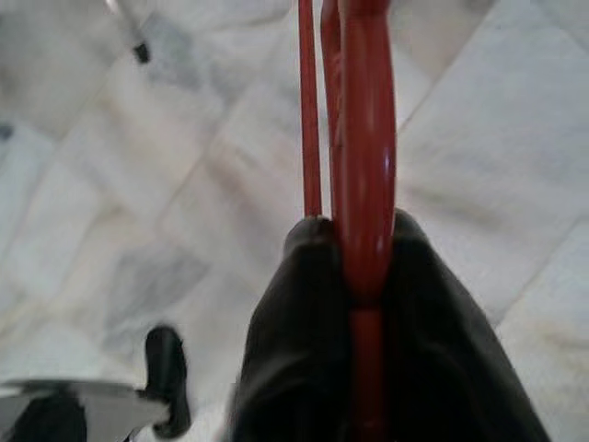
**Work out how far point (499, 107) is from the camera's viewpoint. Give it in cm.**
About 66.3 centimetres.

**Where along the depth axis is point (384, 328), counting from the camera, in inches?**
About 2.5 inches.

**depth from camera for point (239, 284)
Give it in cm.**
About 67.6 centimetres.

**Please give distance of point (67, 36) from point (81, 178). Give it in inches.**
About 13.7 inches.

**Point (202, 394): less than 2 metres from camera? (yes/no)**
Yes.

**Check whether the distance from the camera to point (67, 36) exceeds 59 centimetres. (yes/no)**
Yes.

